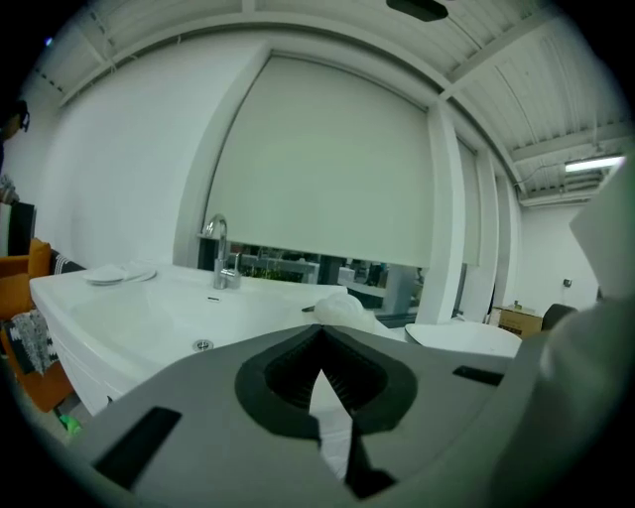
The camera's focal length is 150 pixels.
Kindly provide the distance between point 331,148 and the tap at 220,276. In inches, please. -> around 35.4 inches
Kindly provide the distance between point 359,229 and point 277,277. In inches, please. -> around 35.1 inches
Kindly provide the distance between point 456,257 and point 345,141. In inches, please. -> around 46.2 inches
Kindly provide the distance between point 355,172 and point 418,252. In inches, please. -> around 29.1 inches
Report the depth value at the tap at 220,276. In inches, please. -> around 19.0 inches
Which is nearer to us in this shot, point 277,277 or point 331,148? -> point 331,148
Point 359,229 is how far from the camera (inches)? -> around 34.7 inches
